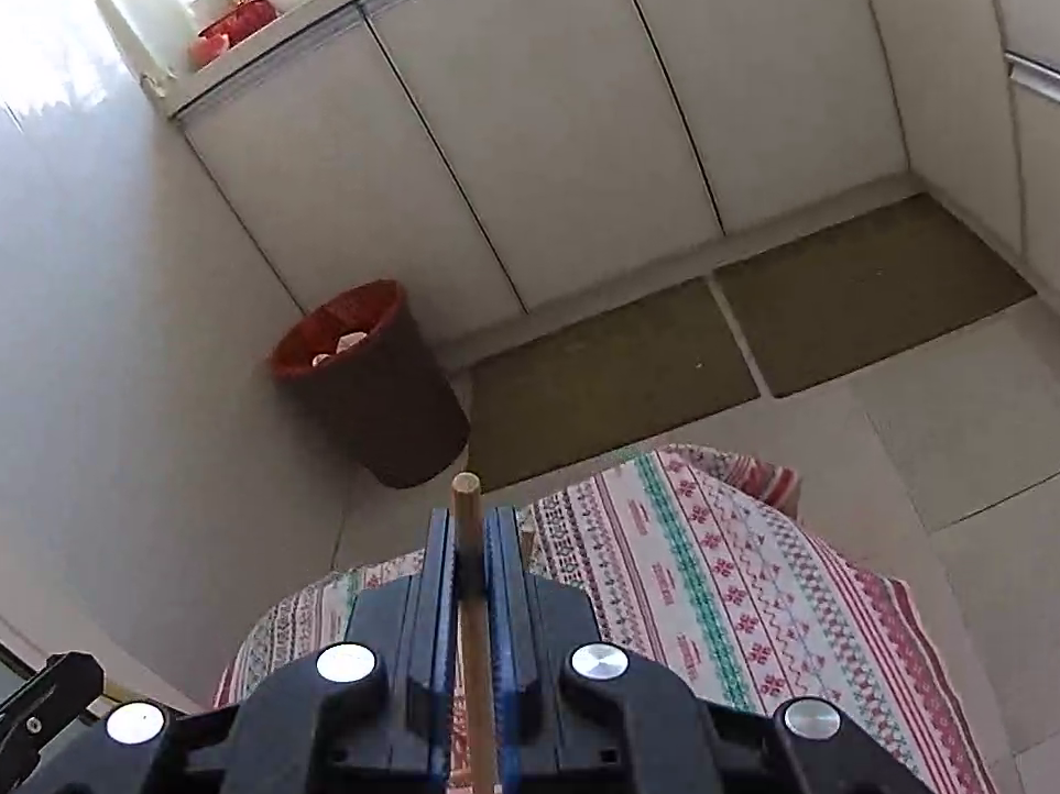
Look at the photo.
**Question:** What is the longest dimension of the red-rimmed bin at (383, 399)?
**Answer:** Along its longest axis, the red-rimmed bin at (383, 399) measures 36.9 cm.

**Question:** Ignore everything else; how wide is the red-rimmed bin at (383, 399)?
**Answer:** For the red-rimmed bin at (383, 399), the width is 22.7 cm.

